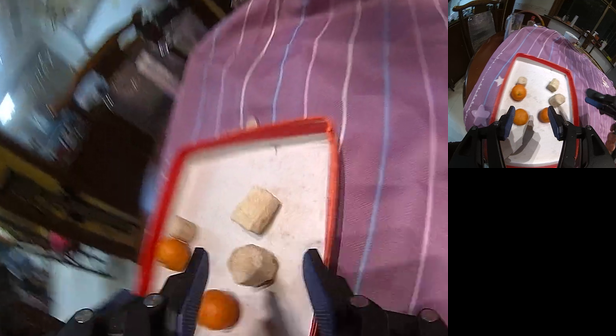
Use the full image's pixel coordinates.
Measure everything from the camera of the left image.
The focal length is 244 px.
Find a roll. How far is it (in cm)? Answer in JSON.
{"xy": [253, 266], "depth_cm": 16.7}
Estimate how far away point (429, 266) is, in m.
0.122
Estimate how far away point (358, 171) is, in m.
0.181
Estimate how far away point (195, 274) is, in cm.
9.5
